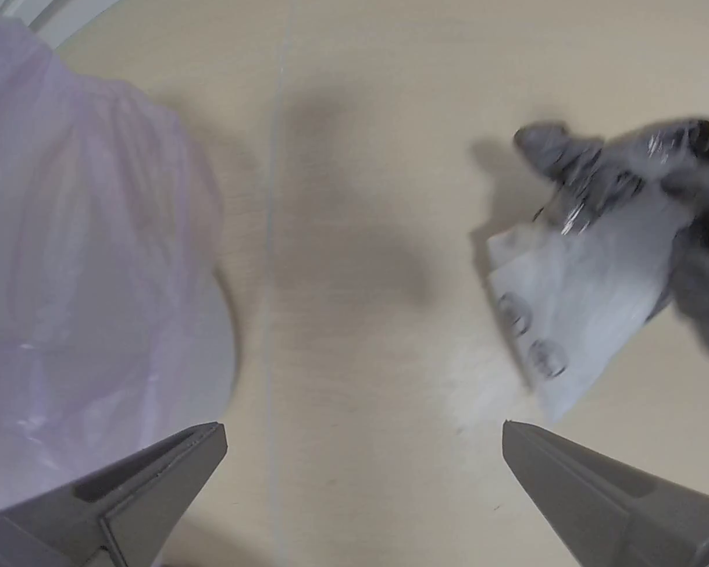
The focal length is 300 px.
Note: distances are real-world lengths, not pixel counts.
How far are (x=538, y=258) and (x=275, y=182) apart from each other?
190mm

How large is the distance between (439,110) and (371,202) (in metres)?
0.09

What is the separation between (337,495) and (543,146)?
266 millimetres

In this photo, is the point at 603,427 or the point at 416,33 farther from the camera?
the point at 416,33

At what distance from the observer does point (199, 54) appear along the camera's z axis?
0.807ft

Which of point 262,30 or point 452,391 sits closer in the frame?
point 452,391

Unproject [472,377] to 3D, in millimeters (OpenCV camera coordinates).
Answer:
(80, 64, 192)

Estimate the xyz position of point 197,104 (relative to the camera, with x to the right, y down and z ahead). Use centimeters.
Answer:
(-15.2, -17.1, 24.3)

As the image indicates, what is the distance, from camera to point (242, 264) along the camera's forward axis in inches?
9.01

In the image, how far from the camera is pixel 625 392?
0.16 m

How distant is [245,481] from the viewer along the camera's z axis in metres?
0.22

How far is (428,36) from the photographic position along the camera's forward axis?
20.2 centimetres

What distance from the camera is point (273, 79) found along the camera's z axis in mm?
228

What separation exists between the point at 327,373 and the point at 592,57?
1.119 feet

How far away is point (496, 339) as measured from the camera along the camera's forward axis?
0.625 feet

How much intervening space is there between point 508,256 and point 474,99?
0.429 feet

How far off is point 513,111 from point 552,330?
0.534ft

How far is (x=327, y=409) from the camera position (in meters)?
0.21

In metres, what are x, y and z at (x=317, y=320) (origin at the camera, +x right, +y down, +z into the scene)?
(-0.027, 0.026, 0.216)

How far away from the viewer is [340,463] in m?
0.21
